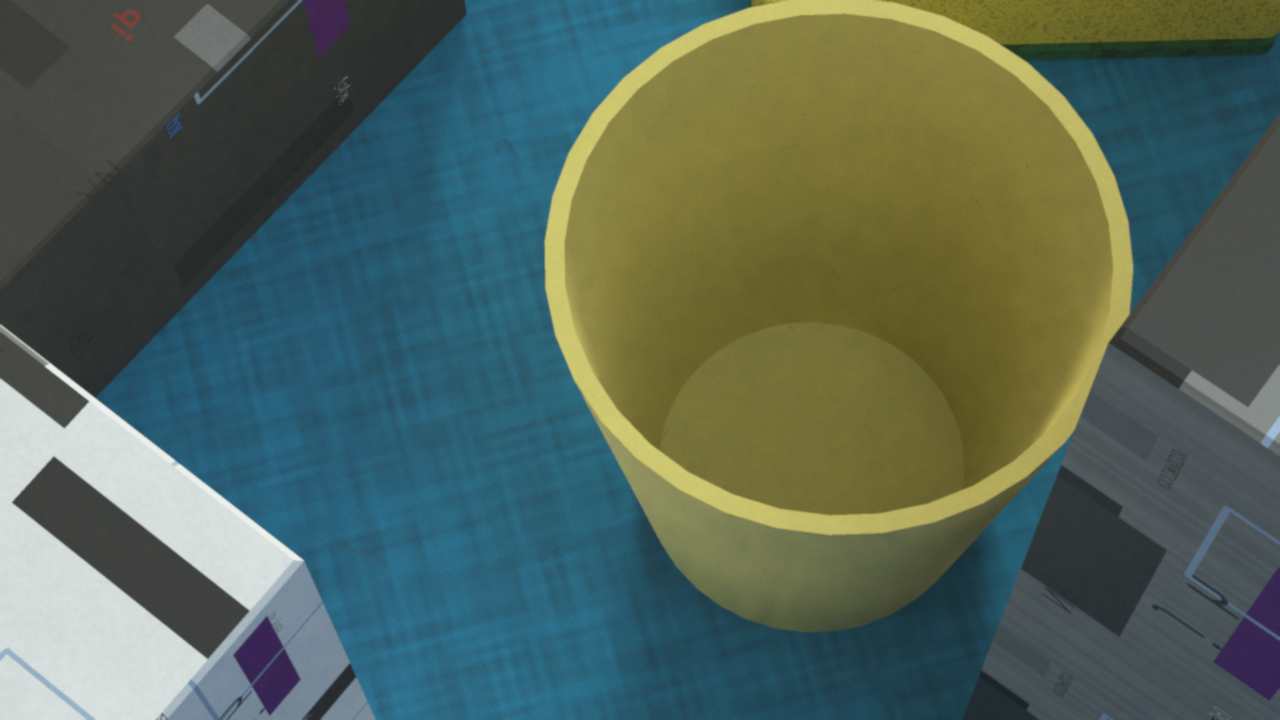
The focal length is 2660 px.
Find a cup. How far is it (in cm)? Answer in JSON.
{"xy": [833, 297], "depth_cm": 49.5}
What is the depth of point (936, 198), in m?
0.456
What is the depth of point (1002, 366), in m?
0.465
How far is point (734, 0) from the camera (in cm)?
53.4
